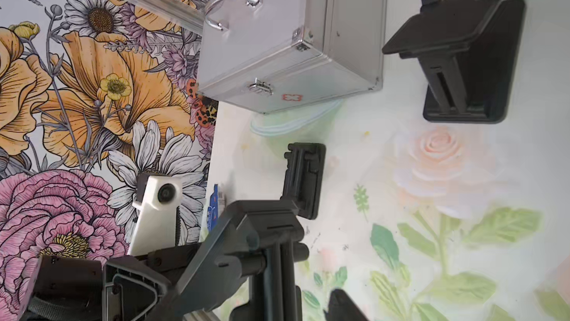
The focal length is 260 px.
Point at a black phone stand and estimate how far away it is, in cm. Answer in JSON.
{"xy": [462, 35], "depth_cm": 18.9}
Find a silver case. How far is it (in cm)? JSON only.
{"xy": [298, 48], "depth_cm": 27.1}
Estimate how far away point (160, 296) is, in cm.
19.3
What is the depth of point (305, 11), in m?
0.262
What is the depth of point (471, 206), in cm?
26.3
